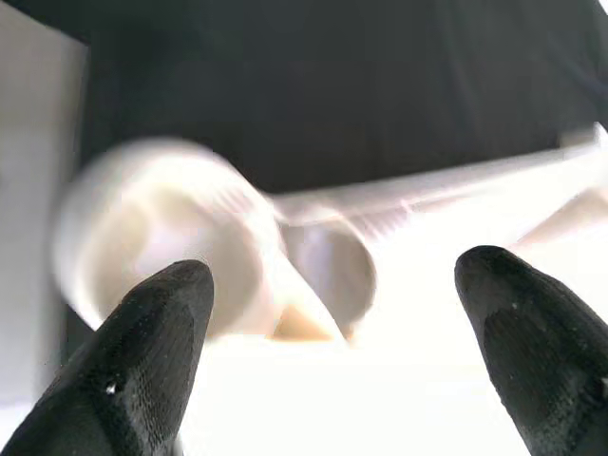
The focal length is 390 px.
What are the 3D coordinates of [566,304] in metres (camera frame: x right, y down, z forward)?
(0.045, 0.013, 0.067)

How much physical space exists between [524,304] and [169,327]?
0.217ft

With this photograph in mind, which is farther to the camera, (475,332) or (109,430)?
(475,332)

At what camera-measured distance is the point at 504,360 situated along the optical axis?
79 mm

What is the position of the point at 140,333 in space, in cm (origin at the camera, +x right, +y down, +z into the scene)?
(-2.8, 1.8, 6.6)

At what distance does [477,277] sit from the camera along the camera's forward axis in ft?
0.292

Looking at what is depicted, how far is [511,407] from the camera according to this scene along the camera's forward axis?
0.079m

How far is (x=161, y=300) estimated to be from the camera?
0.241 ft

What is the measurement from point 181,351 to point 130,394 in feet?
0.062

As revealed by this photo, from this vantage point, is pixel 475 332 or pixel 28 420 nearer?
pixel 28 420

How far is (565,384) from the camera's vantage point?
6.2 centimetres

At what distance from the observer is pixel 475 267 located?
90 mm

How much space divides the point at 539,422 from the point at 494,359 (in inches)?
0.62

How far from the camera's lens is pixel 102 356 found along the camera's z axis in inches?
2.40

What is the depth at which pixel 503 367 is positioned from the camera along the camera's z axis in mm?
80

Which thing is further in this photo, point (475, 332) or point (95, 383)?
point (475, 332)

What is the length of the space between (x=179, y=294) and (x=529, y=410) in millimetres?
71

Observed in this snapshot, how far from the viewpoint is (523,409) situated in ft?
0.242

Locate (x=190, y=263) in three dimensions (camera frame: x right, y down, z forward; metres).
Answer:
(-0.028, 0.009, 0.096)
